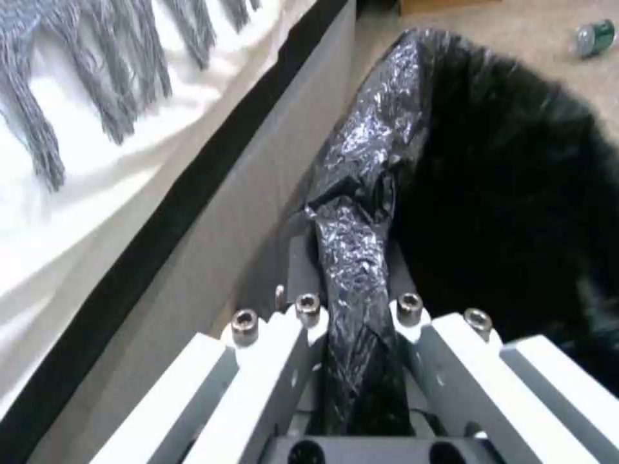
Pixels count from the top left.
Input: What is the depth value of the surface at x=204, y=163?
Options: 97.8 cm | 48.6 cm
Output: 48.6 cm
Input: From the viewpoint of this shot, is the surface at x=563, y=200 under 44 cm away?
Options: No | Yes
Output: Yes
Input: What is the distance between the camera and the surface at x=57, y=305?
Options: 16.3 cm | 9.3 cm | 5.3 cm | 28.7 cm
Output: 28.7 cm
